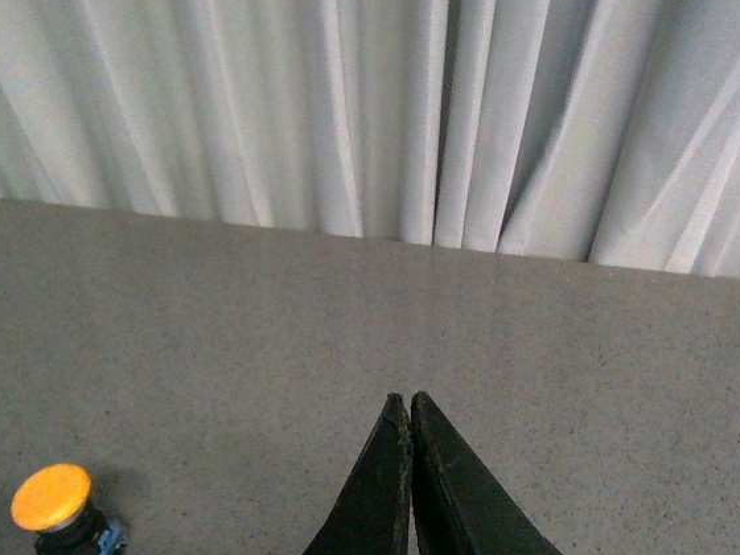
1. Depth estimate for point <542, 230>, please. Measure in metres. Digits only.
0.59
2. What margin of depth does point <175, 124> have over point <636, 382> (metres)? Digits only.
0.21
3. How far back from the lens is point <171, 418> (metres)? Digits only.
0.40
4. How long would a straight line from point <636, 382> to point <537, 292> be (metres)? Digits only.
0.14
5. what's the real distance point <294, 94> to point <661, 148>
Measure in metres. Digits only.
0.37
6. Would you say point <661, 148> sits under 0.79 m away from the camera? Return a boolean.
True
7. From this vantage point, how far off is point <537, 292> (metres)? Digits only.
0.54
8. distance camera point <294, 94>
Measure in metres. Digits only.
0.58
